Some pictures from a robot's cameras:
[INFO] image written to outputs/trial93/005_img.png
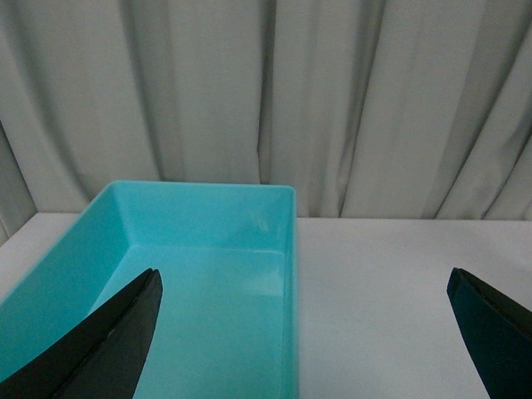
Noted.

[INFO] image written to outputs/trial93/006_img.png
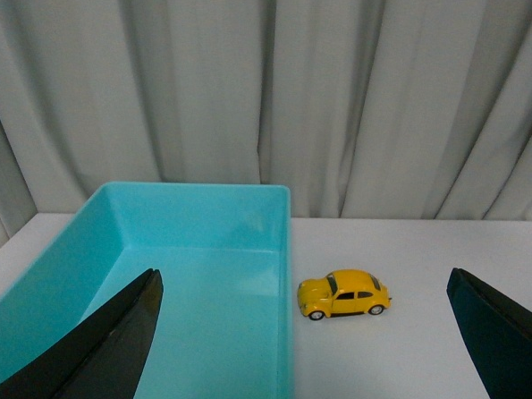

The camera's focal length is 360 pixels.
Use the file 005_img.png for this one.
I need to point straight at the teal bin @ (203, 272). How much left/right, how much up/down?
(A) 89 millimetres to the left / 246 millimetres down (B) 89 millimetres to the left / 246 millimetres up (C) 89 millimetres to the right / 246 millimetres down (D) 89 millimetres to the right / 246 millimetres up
A
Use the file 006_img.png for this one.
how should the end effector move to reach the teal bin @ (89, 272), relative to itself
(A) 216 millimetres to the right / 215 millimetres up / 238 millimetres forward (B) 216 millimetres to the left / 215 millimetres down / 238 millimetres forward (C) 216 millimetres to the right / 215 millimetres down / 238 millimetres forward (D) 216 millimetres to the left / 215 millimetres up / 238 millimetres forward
B
